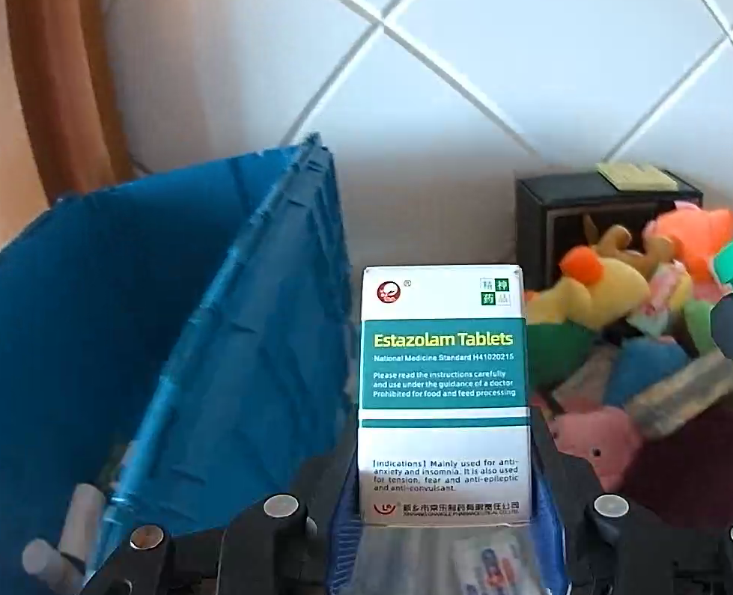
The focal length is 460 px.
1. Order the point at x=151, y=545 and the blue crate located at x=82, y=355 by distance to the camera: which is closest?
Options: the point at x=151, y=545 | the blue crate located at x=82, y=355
the point at x=151, y=545
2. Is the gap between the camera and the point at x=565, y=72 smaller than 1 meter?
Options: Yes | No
Yes
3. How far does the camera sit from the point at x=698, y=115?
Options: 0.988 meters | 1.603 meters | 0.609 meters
0.609 meters
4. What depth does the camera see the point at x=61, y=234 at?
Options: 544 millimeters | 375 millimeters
544 millimeters
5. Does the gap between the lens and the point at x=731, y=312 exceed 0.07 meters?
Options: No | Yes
Yes
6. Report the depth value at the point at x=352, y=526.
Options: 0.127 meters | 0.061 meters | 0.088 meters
0.088 meters
